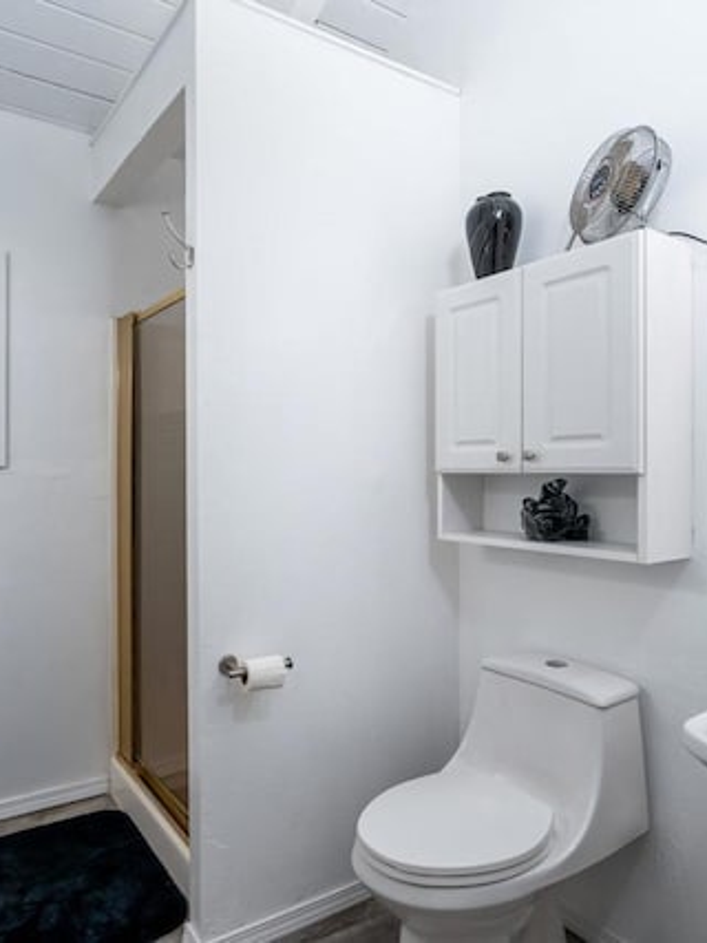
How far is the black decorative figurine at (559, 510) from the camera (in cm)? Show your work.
Endpoints: (520, 515), (589, 515)
Physical size ≈ 17.6 cm
Size in pixels = 589 - 520 = 69 px
Focal length ≈ 630 px
Distance = focal length · physical size / size in pixels = 630 · 17.6 / 69 = 160.7 cm
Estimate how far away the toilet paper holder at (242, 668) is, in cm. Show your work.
Endpoints: (218, 666), (292, 668)
Physical size ≈ 18.8 cm
Size in pixels = √((292 - 218)² + (668 - 666)²) = 74 px
Distance = focal length · physical size / size in pixels = 630 · 18.8 / 74 = 160.1 cm
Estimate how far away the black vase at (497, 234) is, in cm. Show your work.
Endpoints: (493, 191), (493, 274)
Physical size ≈ 22.1 cm
Size in pixels = 274 - 191 = 83 px
Distance = focal length · physical size / size in pixels = 630 · 22.1 / 83 = 167.7 cm
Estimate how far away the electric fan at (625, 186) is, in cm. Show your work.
Endpoints: (645, 124), (586, 244)
Physical size ≈ 30.3 cm
Size in pixels = √((645 - 586)² + (244 - 124)²) = 134 px
Distance = focal length · physical size / size in pixels = 630 · 30.3 / 134 = 142.5 cm
